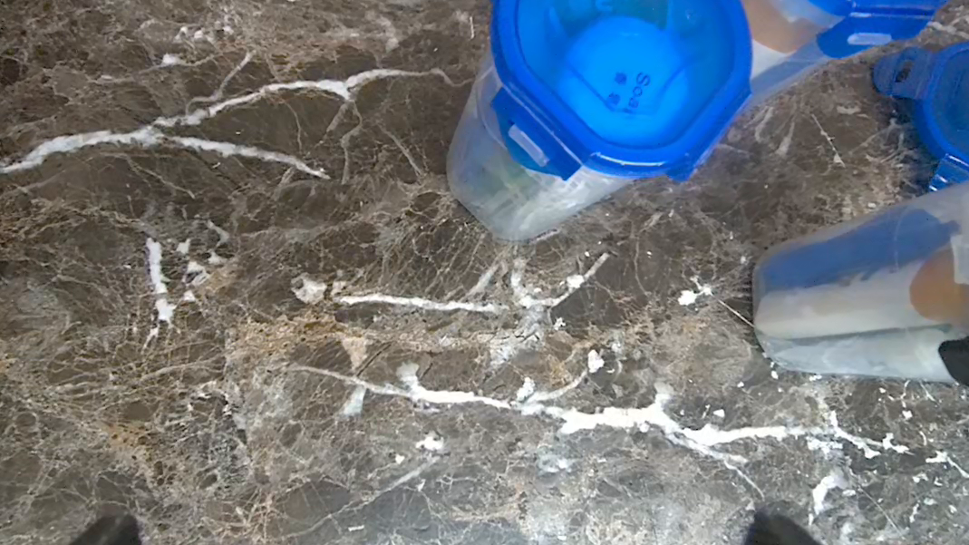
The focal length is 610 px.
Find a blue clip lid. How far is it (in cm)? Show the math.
Position in the image: (622, 36)
Endpoints: (491, 42), (750, 42)
Apparent span = 750 − 491 = 259 px
Physical span ≈ 8.5 cm
Depth = focal length × physical span / apparent span = 610 × 8.5 / 259 = 20.0 cm
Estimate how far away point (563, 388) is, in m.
0.311
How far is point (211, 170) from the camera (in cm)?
30.9
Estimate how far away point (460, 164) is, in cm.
29.5
